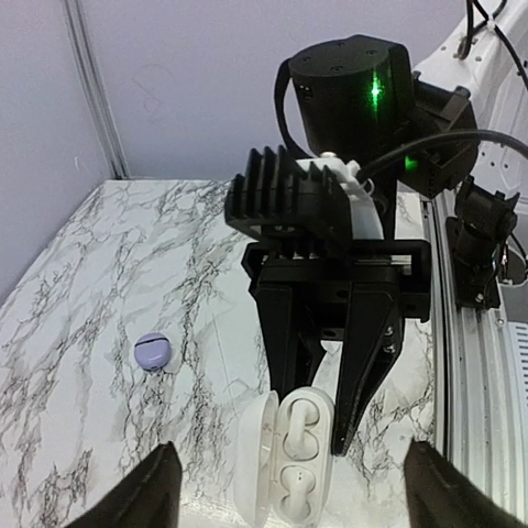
Numbering the items starting from the image's right edge, which gets number 1, the lilac earbud at x=152, y=351 or the lid at x=256, y=422?

The lid

If a bug swapped left and right in a detector, which object would it wrongly call the left one, the lid at x=256, y=422 or the lilac earbud at x=152, y=351?

The lid

